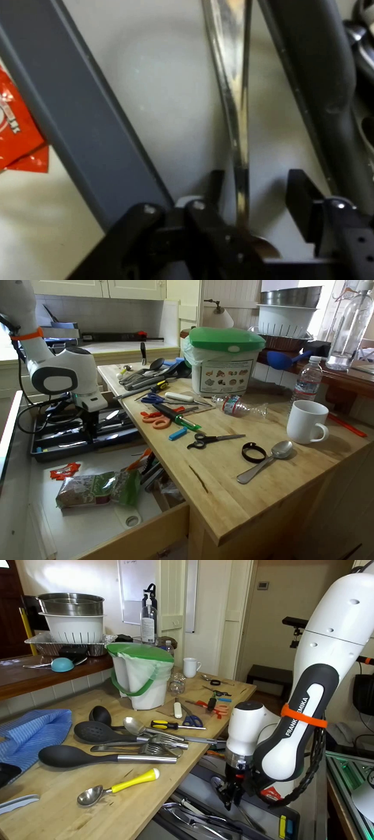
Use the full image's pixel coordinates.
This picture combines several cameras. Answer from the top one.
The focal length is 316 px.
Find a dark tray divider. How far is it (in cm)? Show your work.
Pixel: (316, 86)
Edges: (300, 112), (354, 92)
Size in pixels = sqrt((354 - 300)^2 + (112 - 92)^2) = 58 px
Actual size: about 2.9 cm
Distance from the camera = focal length * actual size / size in pixels = 316 * 2.9 / 58 = 15.8 cm
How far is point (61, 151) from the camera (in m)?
0.119
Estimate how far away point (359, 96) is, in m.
0.157
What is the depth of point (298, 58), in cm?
15.1
